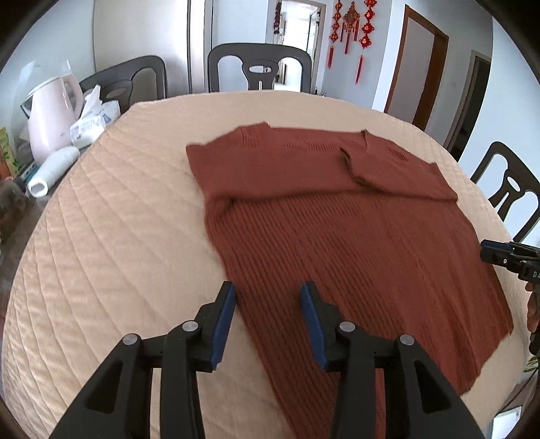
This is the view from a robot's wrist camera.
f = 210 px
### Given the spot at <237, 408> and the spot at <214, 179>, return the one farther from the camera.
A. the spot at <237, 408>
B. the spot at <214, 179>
B.

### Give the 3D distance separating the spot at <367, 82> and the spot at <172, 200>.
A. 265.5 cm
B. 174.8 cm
A.

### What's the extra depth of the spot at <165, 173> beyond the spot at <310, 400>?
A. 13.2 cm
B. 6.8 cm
A.

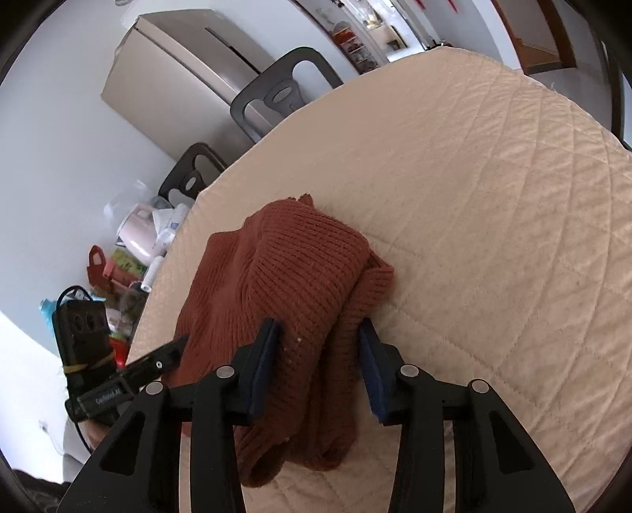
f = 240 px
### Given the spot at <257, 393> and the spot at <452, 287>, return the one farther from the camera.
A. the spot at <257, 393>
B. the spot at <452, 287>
B.

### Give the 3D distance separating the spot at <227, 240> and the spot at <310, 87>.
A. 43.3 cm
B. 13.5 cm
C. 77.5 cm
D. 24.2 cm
C.

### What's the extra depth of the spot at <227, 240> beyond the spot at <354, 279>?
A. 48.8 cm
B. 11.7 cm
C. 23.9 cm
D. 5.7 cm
B.

